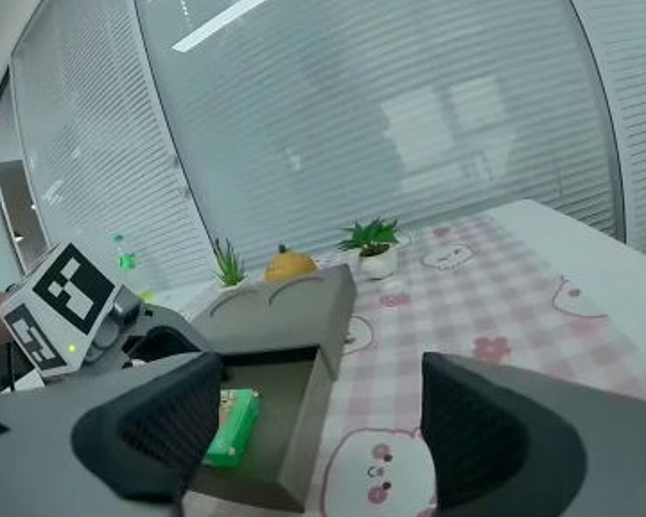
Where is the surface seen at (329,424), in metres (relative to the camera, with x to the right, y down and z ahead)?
(0.005, 0.140, 0.215)

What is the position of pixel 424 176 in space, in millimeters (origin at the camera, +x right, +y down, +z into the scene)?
(227, -178, 563)

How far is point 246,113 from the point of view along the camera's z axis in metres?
0.60

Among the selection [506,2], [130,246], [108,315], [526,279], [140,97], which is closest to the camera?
[108,315]

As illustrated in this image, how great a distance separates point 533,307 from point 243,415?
294 millimetres

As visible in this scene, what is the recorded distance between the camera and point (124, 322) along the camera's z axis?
7.95 inches

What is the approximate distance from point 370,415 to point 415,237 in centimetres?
39.9

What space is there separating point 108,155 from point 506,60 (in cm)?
121.1

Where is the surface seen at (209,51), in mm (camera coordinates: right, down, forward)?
(-303, -536, 555)

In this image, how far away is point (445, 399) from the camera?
7.5 centimetres

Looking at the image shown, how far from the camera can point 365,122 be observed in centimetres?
54.8

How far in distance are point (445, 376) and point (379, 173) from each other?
0.56m

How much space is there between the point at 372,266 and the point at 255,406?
0.26 m

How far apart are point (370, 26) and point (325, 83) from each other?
0.17 metres

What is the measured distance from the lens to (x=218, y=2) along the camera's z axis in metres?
0.50

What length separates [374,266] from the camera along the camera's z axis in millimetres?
413

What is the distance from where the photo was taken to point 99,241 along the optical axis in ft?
3.02

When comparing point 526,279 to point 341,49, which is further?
point 341,49

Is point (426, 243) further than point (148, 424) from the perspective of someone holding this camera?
Yes

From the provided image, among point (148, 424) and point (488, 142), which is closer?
point (148, 424)

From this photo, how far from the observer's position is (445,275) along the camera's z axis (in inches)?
14.41

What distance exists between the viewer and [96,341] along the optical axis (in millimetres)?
174

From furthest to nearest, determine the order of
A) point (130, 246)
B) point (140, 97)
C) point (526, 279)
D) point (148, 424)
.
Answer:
point (130, 246) → point (140, 97) → point (526, 279) → point (148, 424)
